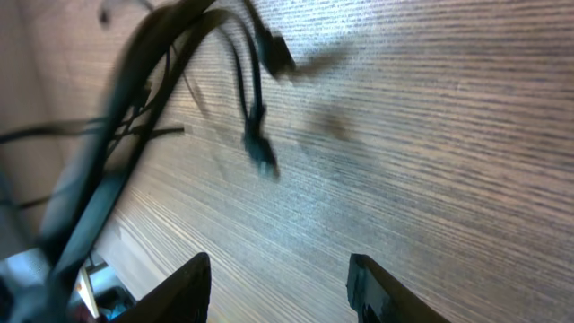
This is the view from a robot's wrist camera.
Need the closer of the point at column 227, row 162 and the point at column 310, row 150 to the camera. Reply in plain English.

The point at column 310, row 150 sits closer.

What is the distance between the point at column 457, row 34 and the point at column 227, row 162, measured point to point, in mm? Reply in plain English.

I get 170 mm.

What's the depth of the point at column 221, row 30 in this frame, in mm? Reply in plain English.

Approximately 193 mm.

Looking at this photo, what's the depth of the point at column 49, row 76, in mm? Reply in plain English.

Maybe 556 mm.

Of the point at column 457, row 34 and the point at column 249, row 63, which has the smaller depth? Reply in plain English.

Pretty sure it's the point at column 457, row 34.

